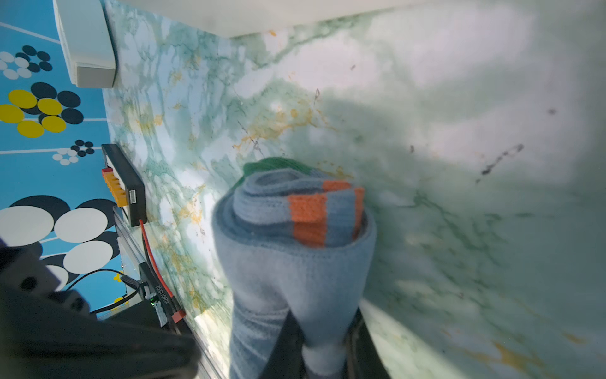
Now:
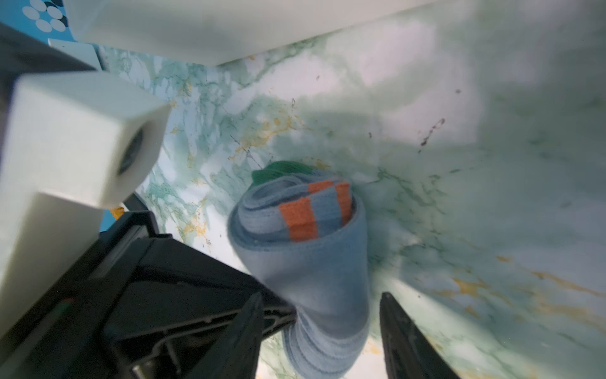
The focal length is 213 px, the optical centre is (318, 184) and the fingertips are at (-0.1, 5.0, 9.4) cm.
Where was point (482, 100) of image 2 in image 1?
[586, 131]
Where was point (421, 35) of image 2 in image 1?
[509, 29]
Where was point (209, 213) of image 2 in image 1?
[206, 202]
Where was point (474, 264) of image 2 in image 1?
[529, 334]
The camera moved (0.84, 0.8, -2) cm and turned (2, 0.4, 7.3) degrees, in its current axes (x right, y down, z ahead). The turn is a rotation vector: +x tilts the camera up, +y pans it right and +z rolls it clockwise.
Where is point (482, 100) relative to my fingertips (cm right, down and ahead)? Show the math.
Match in image 1: (586, 131)
Lens distortion: small
Without the rotation = (586, 131) rotated by (-2, -0.4, -7.3) degrees = (571, 106)
Parallax in x = 571 − 482 = 89 px
Pixels from centre = 571 − 318 = 253 px
Depth = (focal length × move right − pixels from centre × move ahead) ÷ parallax = (213 × 0.84 − 253 × (-2)) ÷ 89 = (178.92 − (-506)) ÷ 89 = 684.92 ÷ 89 = 7.7 cm
Right of the camera = (x − centre x) × depth ÷ focal length = (482 − 318) × 7.7 ÷ 213 = 5.9 cm
Down from the camera = (y − centre y) × depth ÷ focal length = (100 − 184) × 7.7 ÷ 213 = -3.0 cm
Offset = (right, down, depth) − fingertips = (5.9, -3.0, 7.7) − (-0.1, 5.0, 9.4) = (6.0, -8.0, -1.7) cm
Between the fingers? no
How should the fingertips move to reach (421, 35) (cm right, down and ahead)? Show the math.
Match in image 1: (509, 29)
Lens distortion: small
Without the rotation = (509, 29) rotated by (-2, -0.4, -7.3) degrees = (481, 19)
Parallax in x = 481 − 421 = 60 px
Pixels from centre = 481 − 318 = 163 px
Depth = (focal length × move right − pixels from centre × move ahead) ÷ parallax = (213 × 0.84 − 163 × (-2)) ÷ 60 = (178.92 − (-326)) ÷ 60 = 504.92 ÷ 60 = 8.4 cm
Right of the camera ≈ 4.0 cm
Down from the camera ≈ -5.6 cm
Offset = (right, down, depth) − fingertips = (4.0, -5.6, 8.4) − (-0.1, 5.0, 9.4) = (4.1, -10.6, -1.0) cm
Between the fingers? no
